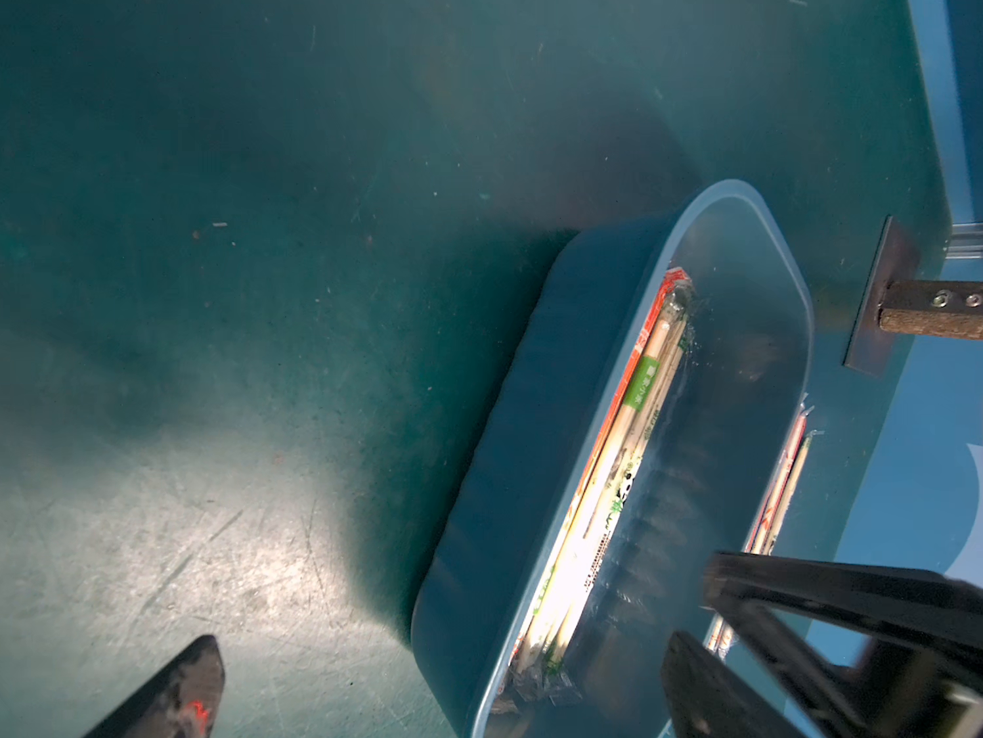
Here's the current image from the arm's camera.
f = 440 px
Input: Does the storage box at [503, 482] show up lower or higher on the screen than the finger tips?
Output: Higher.
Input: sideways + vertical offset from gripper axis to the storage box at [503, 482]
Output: 2.3 centimetres to the right, 2.5 centimetres down.
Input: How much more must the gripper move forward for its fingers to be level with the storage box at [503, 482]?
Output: 7.1 centimetres.
